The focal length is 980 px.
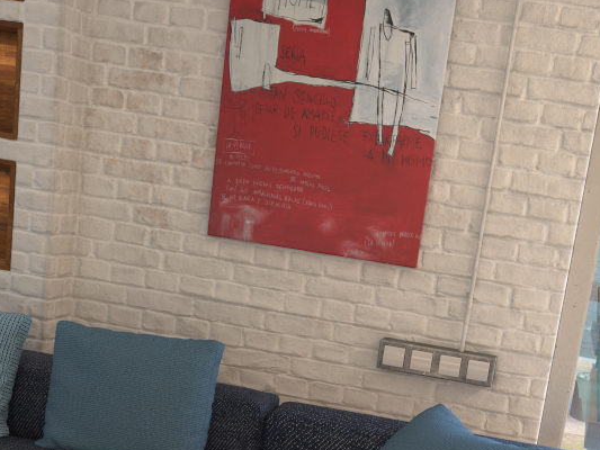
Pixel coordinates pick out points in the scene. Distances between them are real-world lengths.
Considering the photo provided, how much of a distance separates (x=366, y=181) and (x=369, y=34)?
464 mm

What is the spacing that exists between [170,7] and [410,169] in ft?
3.23

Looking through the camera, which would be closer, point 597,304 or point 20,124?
point 597,304

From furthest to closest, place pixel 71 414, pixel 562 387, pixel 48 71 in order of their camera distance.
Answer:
pixel 48 71, pixel 562 387, pixel 71 414

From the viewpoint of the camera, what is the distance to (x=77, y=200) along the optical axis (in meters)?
3.72

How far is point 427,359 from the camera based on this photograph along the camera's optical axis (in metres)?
3.29

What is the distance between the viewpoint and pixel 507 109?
10.9ft

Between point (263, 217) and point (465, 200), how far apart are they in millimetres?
694

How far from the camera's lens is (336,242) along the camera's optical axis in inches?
135

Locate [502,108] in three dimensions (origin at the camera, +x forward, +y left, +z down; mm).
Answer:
(3299, -660, -373)

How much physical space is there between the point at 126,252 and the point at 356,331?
879 millimetres

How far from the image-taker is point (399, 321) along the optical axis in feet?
11.2

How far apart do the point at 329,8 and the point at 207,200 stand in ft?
2.48

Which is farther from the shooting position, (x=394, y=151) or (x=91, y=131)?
(x=91, y=131)

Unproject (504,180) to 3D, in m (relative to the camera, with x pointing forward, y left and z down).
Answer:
(3.32, -0.68, -0.15)

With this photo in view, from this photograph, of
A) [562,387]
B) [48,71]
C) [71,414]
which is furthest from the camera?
[48,71]

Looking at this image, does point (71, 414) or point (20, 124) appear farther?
point (20, 124)

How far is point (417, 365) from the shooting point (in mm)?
3303

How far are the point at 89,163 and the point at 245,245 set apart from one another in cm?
63

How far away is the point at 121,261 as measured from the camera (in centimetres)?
368

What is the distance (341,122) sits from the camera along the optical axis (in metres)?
3.43

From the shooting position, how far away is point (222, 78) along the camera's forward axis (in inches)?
141

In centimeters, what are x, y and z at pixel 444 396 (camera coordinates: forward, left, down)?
(336, -50, 58)
